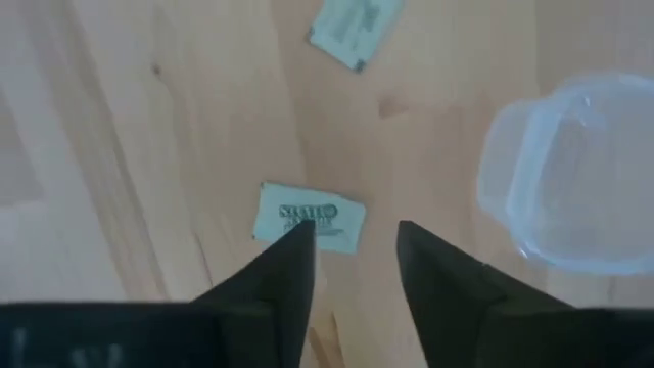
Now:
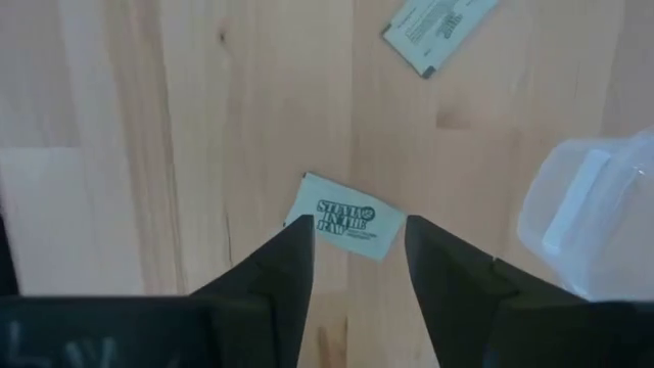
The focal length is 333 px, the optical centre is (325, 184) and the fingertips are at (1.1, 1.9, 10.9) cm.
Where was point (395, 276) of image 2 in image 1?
[371, 268]
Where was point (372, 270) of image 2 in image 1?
[347, 264]
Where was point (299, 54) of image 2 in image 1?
[233, 72]
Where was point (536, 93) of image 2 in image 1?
[468, 66]
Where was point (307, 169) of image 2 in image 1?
[263, 178]
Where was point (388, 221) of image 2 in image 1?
[352, 214]
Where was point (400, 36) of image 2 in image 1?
[324, 37]
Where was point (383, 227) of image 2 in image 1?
[348, 221]
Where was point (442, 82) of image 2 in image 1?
[375, 73]
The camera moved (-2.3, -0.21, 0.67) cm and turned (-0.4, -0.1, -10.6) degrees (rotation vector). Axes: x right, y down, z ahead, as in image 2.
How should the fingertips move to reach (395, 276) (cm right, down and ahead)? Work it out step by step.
Match in image 1: (371, 268)
Lens distortion: small
With the camera's turn undone = (371, 268) rotated by (0.4, 0.1, 10.6) degrees = (356, 273)
Disparity in x = 356 − 395 = -39 px
Pixels from centre = 356 − 325 = 31 px
Depth = (focal length × move right − pixels from centre × move ahead) ÷ disparity = (333 × (-2.3) − 31 × 0.67) ÷ (-39) = (-765.9 − 20.77) ÷ (-39) = -786.67 ÷ (-39) = 20.2 cm
Right of the camera = (x − centre x) × depth ÷ focal length = (395 − 325) × 20.2 ÷ 333 = 4.2 cm
Down from the camera = (y − centre y) × depth ÷ focal length = (276 − 184) × 20.2 ÷ 333 = 5.6 cm
Offset = (right, down, depth) − fingertips = (4.2, 5.6, 20.2) − (1.1, 1.9, 10.9) = (3.1, 3.7, 9.3) cm
Between the fingers? no
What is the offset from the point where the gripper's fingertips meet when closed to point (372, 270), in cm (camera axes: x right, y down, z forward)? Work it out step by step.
Match in image 1: (347, 264)
Lens distortion: small
With the camera's turn undone = (347, 264) rotated by (0.4, 0.1, 10.6) degrees = (333, 264)
Disparity in x = 333 − 372 = -39 px
Pixels from centre = 333 − 325 = 8 px
Depth = (focal length × move right − pixels from centre × move ahead) ÷ disparity = (333 × (-2.3) − 8 × 0.67) ÷ (-39) = (-765.9 − 5.36) ÷ (-39) = -771.26 ÷ (-39) = 19.8 cm
Right of the camera = (x − centre x) × depth ÷ focal length = (372 − 325) × 19.8 ÷ 333 = 2.8 cm
Down from the camera = (y − centre y) × depth ÷ focal length = (270 − 184) × 19.8 ÷ 333 = 5.1 cm
Offset = (right, down, depth) − fingertips = (2.8, 5.1, 19.8) − (1.1, 1.9, 10.9) = (1.7, 3.2, 8.9) cm
Between the fingers? no
